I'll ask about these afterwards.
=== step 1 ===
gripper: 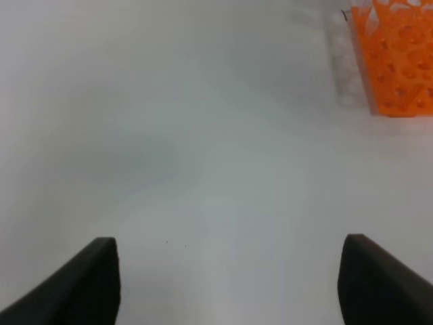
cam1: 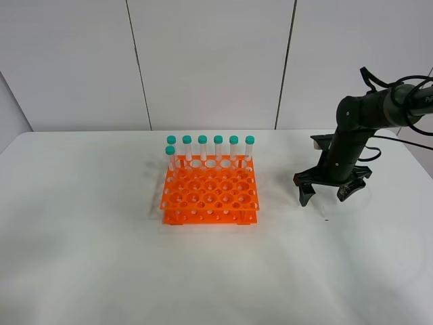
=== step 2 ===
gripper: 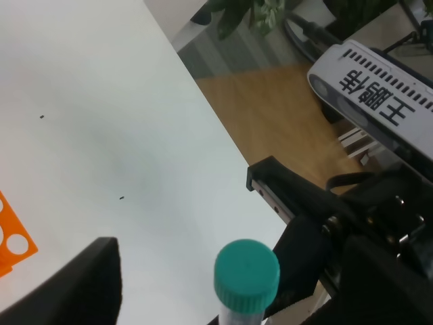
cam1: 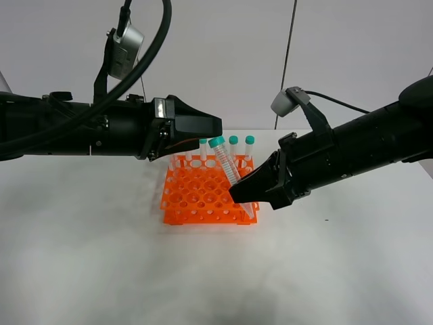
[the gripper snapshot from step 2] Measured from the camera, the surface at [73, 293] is 9 cm away.
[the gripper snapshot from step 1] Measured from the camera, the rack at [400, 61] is 35 cm away.
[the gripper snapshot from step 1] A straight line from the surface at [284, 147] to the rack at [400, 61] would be 13 cm long.
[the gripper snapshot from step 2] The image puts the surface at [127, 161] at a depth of 50 cm.
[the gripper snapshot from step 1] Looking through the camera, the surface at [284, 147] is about 34 cm away.
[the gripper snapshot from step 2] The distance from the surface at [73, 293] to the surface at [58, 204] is 34 cm.
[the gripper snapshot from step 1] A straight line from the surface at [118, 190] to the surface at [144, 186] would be 2 cm long.
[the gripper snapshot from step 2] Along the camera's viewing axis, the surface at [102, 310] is 11 cm out.
